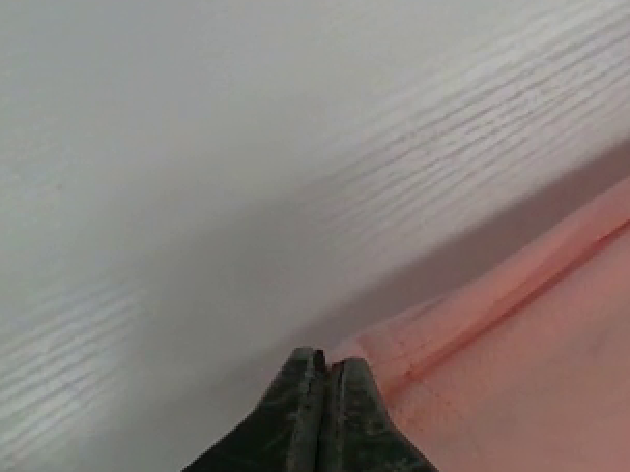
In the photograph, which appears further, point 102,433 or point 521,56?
point 521,56

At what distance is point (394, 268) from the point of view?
0.248 metres

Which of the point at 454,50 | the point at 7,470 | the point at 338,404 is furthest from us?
the point at 454,50

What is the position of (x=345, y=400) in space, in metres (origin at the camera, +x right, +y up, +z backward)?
(0.004, -0.023, -0.114)

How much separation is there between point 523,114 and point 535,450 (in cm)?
10.8

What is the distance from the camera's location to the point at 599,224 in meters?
0.255

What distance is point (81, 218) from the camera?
235 millimetres

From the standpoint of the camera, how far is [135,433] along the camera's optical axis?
234mm

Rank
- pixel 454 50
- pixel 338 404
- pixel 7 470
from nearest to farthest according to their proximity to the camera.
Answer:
pixel 338 404 < pixel 7 470 < pixel 454 50

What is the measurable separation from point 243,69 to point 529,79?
9.1 cm

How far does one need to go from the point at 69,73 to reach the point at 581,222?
0.160 metres

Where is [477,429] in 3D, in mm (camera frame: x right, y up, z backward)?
(51, -61, -249)

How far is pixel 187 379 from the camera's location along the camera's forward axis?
0.237 meters

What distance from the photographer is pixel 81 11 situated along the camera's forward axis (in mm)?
238

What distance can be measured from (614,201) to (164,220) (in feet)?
0.461

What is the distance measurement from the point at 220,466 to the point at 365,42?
183mm

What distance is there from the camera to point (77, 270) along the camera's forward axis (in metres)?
0.234

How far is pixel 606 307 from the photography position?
0.838 ft

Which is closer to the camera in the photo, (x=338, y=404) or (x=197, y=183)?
(x=338, y=404)

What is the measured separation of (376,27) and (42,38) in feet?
0.319

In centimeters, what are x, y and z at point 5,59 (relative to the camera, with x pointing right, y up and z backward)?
(-8.6, 4.9, -23.4)

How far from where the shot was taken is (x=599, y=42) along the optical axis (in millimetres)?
263

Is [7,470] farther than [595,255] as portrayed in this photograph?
No
